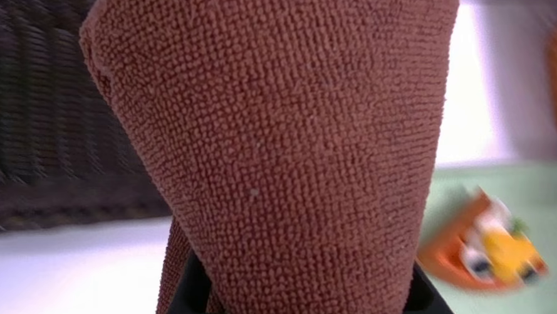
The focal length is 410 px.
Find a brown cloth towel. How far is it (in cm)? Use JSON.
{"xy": [270, 75], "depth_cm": 6.0}
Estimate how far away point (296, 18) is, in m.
0.060
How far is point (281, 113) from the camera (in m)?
0.061
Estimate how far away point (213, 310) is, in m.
0.079
